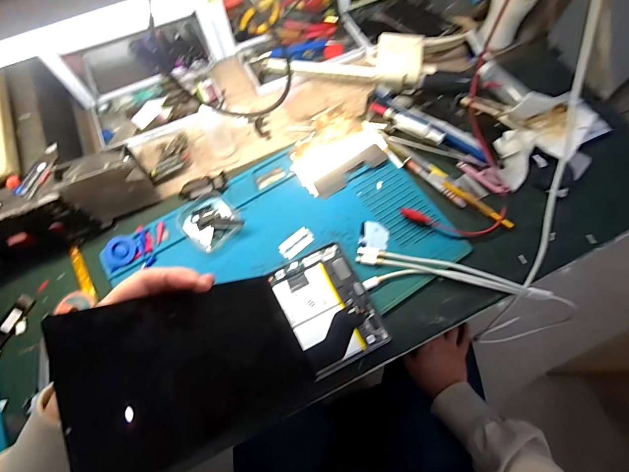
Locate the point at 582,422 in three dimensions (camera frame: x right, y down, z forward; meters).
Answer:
(0.801, 0.558, 0.995)

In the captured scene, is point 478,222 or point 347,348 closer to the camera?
point 347,348

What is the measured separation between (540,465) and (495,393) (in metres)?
0.891

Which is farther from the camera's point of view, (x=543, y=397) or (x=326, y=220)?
(x=543, y=397)

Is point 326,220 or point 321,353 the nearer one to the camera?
point 321,353

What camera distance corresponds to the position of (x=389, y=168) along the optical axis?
17.22 inches

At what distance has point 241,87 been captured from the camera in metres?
0.502

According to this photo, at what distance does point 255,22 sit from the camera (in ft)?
1.661

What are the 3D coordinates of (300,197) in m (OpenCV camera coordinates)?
(-0.018, -0.049, 0.427)

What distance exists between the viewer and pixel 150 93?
1.638 feet

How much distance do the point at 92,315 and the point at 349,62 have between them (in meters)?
0.473

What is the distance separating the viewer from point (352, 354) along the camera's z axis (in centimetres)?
34.9

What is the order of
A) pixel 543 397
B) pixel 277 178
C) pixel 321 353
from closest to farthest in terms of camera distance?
pixel 321 353, pixel 277 178, pixel 543 397

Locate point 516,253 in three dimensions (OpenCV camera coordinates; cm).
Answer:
(23.8, 2.1, 39.2)

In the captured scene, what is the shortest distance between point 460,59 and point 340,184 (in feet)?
0.954

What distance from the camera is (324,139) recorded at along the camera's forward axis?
1.462 feet

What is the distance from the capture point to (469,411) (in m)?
0.478

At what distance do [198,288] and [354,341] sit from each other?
6.73 inches

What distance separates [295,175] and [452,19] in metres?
0.365

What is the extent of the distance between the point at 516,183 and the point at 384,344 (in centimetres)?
26.5

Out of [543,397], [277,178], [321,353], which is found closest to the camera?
[321,353]

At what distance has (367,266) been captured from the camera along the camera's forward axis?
385 millimetres

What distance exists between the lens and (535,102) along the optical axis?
0.420 metres
